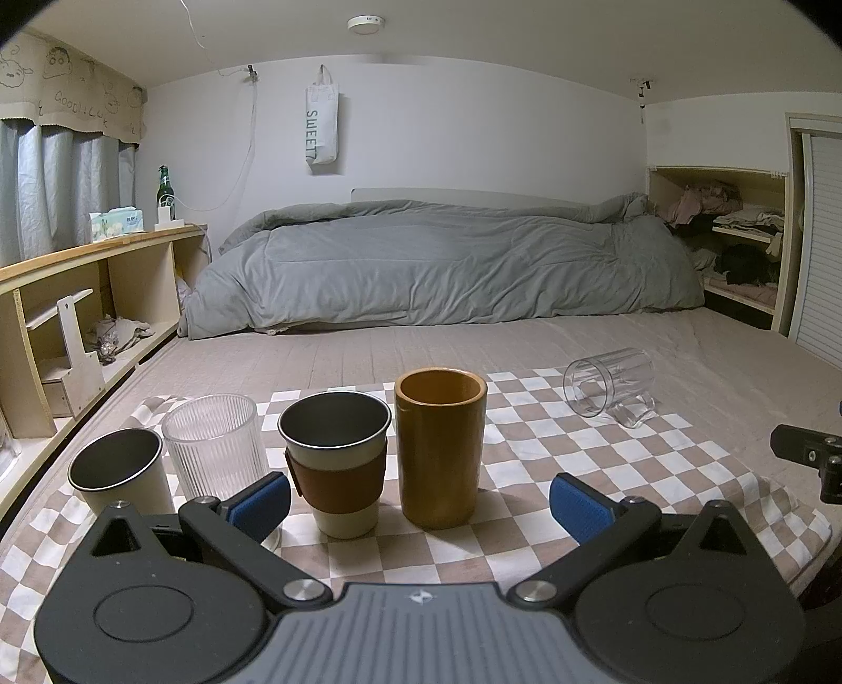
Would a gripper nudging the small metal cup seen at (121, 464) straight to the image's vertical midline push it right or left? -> Right.
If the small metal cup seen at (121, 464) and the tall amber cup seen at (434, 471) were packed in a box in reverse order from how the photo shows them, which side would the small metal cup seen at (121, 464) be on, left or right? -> Right.
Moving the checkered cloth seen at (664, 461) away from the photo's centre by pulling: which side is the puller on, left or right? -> Right.
